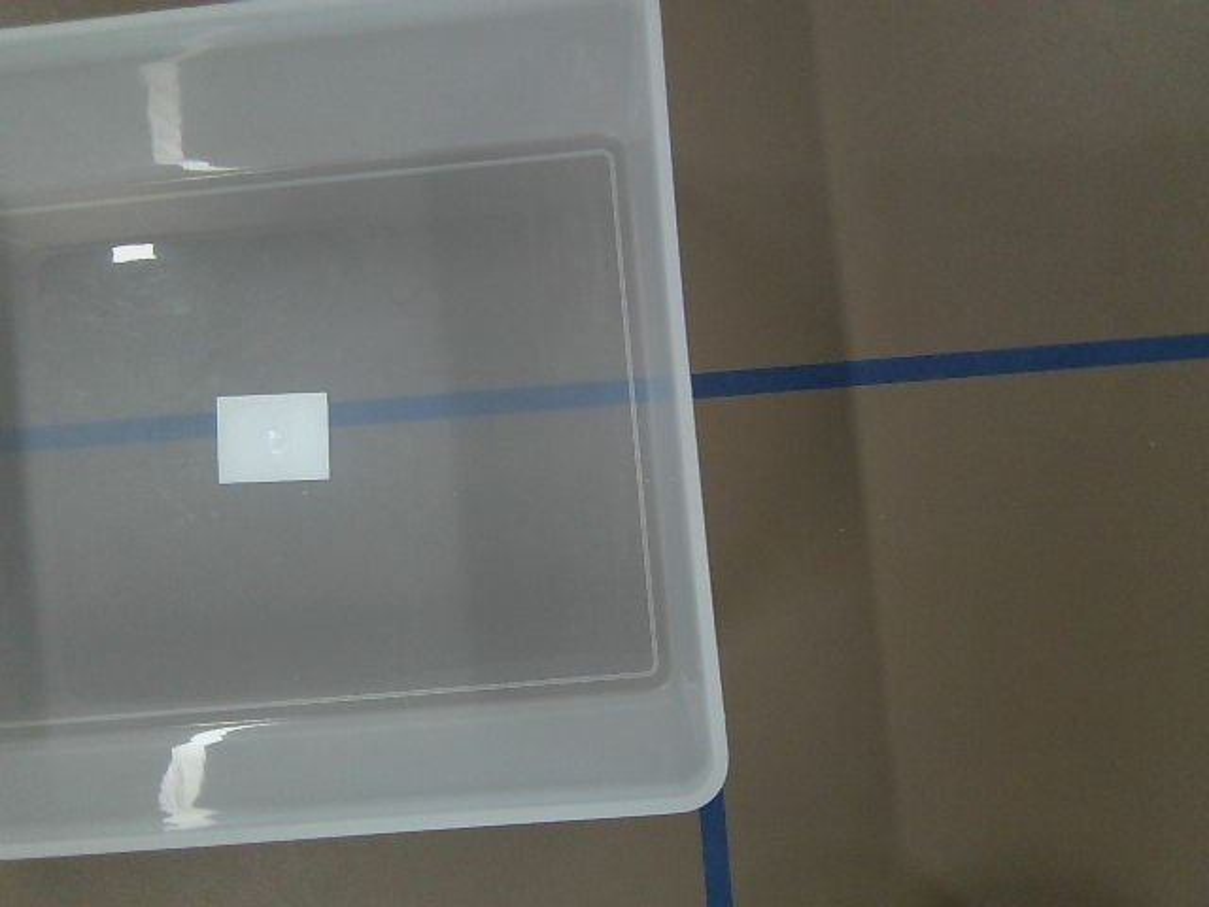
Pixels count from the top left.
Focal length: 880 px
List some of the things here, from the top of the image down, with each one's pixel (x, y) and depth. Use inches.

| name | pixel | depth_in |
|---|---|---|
| white square paper | [259, 437] | 13.8 |
| clear plastic bin | [350, 479] | 13.7 |

